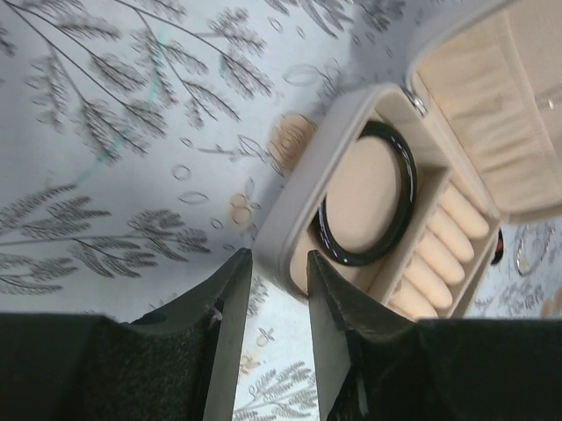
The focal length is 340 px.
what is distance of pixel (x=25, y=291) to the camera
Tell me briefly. The estimated depth of pixel (x=25, y=291) from the camera is 11.0 cm.
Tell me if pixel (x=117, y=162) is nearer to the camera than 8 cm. Nope.
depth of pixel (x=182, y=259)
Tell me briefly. Measured from the camera, pixel (x=182, y=259) is 13.7 cm away.
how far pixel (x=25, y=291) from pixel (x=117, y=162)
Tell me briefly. Pixel (x=25, y=291) and pixel (x=117, y=162) sit about 5.1 cm from each other.
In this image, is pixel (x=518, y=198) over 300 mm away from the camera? Nope.
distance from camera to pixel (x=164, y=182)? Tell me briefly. The z-distance from the camera to pixel (x=164, y=182) is 12.9 cm.
